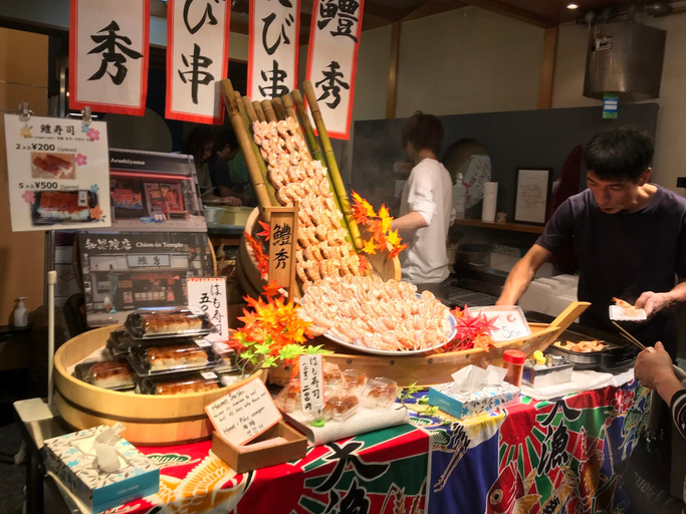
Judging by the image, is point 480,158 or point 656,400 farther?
point 480,158

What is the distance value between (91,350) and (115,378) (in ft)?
1.20

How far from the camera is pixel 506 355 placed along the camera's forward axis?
1.94 meters

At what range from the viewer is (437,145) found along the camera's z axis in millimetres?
3662

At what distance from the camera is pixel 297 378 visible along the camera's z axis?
1644 millimetres

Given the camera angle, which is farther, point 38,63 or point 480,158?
point 480,158

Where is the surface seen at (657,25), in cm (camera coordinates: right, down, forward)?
(224, -165, 401)

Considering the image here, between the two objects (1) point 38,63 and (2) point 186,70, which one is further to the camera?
(1) point 38,63

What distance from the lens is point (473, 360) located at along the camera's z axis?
6.49 feet

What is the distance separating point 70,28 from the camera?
216 cm

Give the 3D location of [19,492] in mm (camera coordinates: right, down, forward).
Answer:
(-1681, 1225, 3024)

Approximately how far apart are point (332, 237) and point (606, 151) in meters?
1.21

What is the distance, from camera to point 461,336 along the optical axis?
2.07 meters

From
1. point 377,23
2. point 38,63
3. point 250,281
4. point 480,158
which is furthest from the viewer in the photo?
point 377,23

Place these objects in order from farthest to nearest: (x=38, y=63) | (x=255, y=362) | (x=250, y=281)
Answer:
(x=38, y=63)
(x=250, y=281)
(x=255, y=362)

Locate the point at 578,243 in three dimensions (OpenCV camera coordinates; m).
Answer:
(1.17, -0.07, 2.82)

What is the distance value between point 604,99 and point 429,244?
171 centimetres

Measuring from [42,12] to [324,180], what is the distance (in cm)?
479

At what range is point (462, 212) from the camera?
211 inches

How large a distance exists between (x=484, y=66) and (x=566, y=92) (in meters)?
0.98

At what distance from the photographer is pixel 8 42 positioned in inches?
145

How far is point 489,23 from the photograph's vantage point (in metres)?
5.26

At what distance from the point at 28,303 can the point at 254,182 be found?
2.58m
